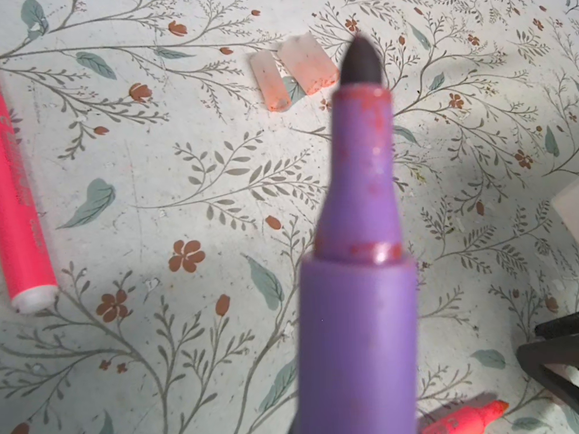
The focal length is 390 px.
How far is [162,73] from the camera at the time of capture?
24.2 cm

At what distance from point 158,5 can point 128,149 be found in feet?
0.33

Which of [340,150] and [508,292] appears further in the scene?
[508,292]

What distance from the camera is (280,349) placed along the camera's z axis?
0.20 m

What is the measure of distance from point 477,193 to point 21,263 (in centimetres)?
27.0

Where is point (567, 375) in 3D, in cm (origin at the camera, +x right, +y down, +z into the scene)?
(17.5, 9.3, 23.2)

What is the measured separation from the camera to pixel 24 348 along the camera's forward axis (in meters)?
0.18

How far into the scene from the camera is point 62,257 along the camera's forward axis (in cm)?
19.5

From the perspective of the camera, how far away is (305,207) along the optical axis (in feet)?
0.77

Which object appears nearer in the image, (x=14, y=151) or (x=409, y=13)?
(x=14, y=151)

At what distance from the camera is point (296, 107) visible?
261mm

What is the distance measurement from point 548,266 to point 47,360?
30.6 cm

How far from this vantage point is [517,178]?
299 mm

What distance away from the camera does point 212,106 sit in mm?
243

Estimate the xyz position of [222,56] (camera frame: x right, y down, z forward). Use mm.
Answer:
(-41, -98, 258)

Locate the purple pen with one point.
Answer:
(357,302)

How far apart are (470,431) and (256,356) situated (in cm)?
11.5

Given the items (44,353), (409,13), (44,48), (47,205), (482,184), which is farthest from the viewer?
(409,13)
